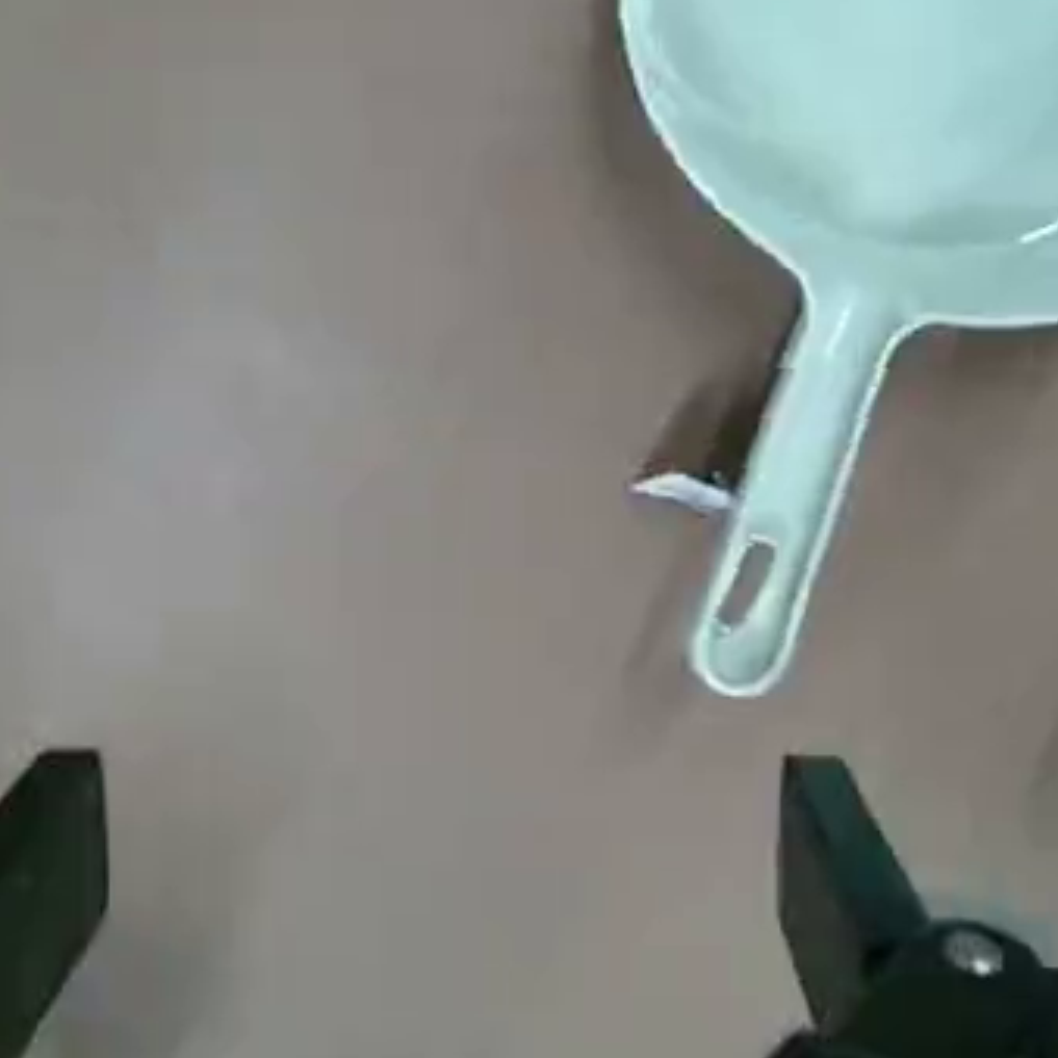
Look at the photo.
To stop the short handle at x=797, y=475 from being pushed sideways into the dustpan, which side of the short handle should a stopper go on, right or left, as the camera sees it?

right

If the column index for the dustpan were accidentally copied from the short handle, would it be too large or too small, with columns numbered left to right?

too small

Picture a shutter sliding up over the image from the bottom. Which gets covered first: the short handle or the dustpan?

the short handle

